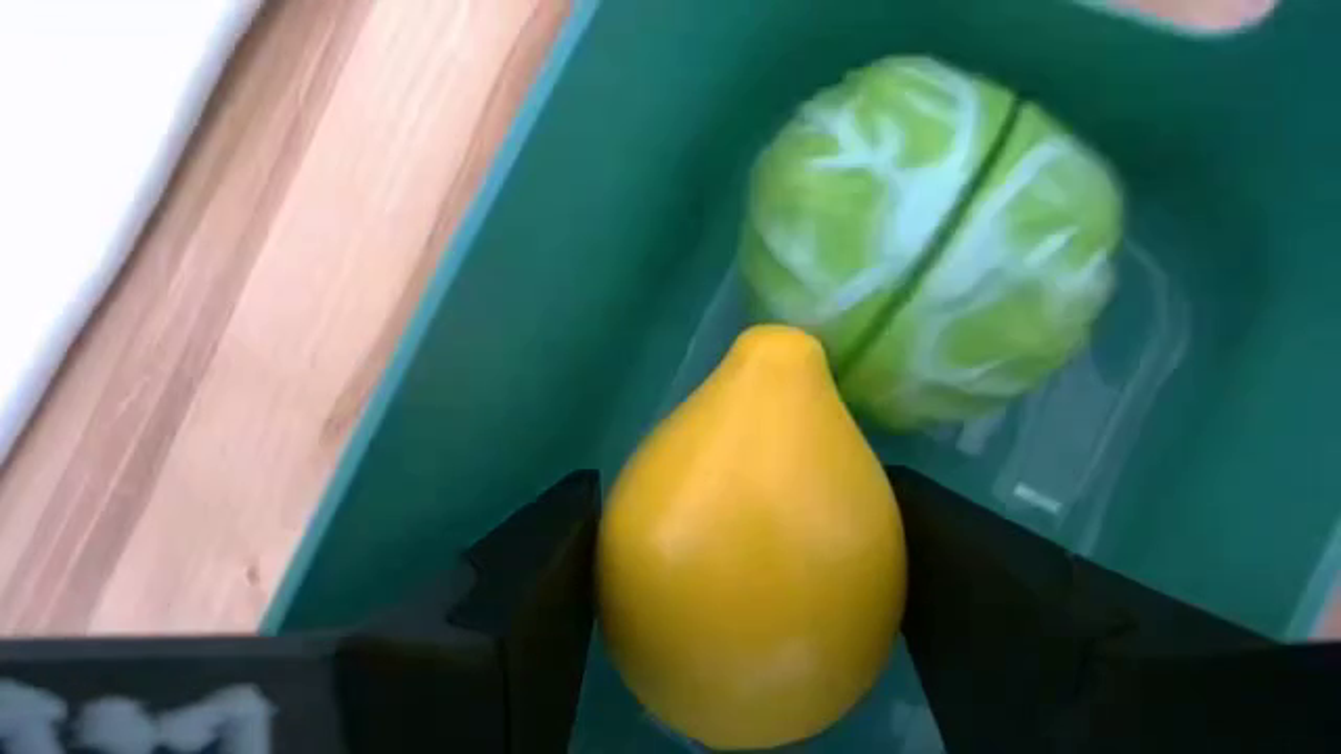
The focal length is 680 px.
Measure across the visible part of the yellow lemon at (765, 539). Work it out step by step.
Real size ≈ 4.1 cm
Edges: (601, 623), (887, 478)
Size in the image = √((887 - 601)² + (623 - 478)²) = 321 px
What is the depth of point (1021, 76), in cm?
10.9
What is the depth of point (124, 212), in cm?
15.4
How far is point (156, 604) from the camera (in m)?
0.148
